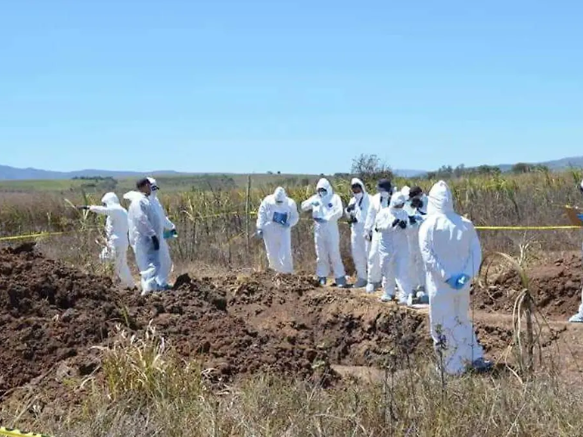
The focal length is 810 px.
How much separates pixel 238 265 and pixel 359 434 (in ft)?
43.0

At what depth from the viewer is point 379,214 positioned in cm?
1266

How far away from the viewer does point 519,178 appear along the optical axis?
27.3m

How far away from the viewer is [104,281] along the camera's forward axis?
937 cm

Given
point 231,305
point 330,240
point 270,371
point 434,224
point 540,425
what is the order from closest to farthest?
point 540,425
point 270,371
point 434,224
point 231,305
point 330,240

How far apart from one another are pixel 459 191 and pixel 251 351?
16.5 m

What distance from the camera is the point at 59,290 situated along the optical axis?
8239 millimetres

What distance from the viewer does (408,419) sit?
4865 millimetres

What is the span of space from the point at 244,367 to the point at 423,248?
2.54 m

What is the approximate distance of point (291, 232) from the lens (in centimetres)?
2033

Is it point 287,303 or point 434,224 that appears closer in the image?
point 434,224

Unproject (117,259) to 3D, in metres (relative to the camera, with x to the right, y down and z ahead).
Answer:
(-2.87, 0.68, 13.44)

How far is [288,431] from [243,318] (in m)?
7.08

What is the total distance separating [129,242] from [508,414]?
9.62 metres

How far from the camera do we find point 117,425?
5.09 metres

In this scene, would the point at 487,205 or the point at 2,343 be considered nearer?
the point at 2,343

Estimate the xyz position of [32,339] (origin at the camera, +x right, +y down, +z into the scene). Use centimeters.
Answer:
(-226, 105, 712)

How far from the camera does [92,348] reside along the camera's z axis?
684 cm

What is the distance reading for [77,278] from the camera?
8824 millimetres

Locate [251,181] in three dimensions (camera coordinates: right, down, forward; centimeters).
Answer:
(-112, -104, 2305)

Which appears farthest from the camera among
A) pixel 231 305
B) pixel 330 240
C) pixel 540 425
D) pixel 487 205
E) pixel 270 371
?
pixel 487 205

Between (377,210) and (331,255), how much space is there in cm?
193

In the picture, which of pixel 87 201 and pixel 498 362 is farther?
pixel 87 201
